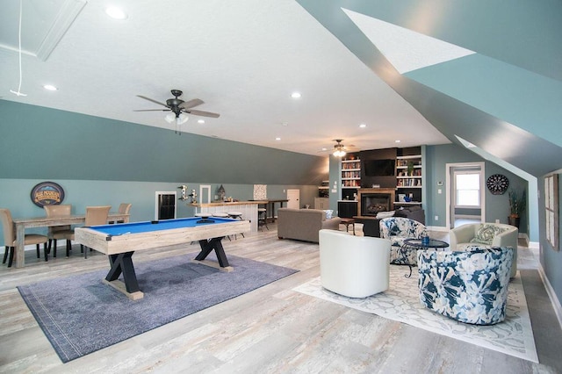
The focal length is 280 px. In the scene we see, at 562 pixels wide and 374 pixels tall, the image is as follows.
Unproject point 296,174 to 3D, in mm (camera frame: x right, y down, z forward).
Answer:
(644, -534, 11844)

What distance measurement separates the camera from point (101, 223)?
18.1 ft

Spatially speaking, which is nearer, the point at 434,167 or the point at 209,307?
the point at 209,307

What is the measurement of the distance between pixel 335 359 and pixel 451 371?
81 centimetres

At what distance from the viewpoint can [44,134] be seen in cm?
537

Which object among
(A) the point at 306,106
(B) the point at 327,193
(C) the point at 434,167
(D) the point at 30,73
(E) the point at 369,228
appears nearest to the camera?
(D) the point at 30,73

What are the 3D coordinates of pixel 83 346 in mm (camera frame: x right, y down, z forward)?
(-1625, 1314, 2330)

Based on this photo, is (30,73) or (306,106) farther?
(306,106)

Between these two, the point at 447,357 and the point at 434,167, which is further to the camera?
the point at 434,167

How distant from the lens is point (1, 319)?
9.25 ft

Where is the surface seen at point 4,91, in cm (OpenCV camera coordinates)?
(-405, -140, 415)

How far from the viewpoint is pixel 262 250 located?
591 cm

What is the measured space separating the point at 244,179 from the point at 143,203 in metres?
3.53

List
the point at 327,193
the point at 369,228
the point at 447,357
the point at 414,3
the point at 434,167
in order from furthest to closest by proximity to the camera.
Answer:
the point at 327,193
the point at 434,167
the point at 369,228
the point at 447,357
the point at 414,3

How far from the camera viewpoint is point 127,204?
21.3ft

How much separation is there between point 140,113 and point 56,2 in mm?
3401

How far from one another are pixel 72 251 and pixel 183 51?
16.9 feet

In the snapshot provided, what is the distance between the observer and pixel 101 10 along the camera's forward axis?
2.20 metres

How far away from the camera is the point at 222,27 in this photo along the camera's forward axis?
2439 millimetres

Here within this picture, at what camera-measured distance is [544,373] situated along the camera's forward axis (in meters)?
1.99

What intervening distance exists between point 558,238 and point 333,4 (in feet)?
10.8

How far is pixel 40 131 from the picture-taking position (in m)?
5.27

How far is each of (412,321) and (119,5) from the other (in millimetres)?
3717
